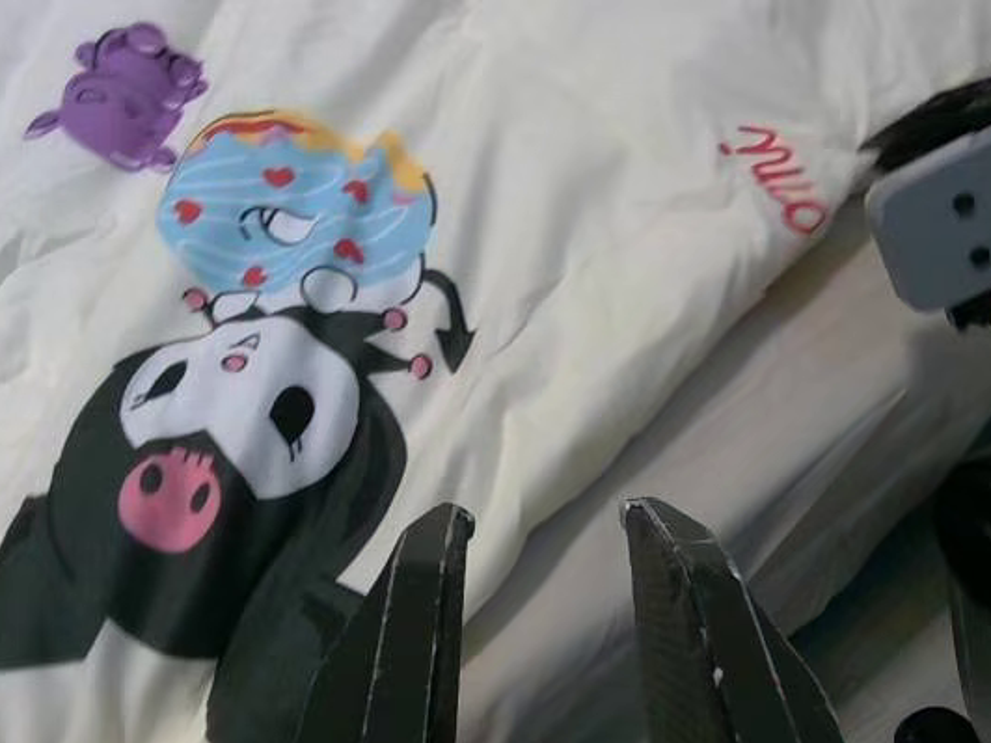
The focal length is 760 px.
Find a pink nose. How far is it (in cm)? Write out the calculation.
Pixel: (170, 498)
Endpoints: (147, 544), (193, 452)
Apparent size = sqrt((193 - 147)**2 + (544 - 452)**2) = 103 px
Physical size ~ 3.7 cm
Distance from the camera = focal length * physical size / apparent size = 760 * 3.7 / 103 = 27.3 cm
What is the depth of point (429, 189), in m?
0.349
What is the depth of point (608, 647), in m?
0.309
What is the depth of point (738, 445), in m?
0.326
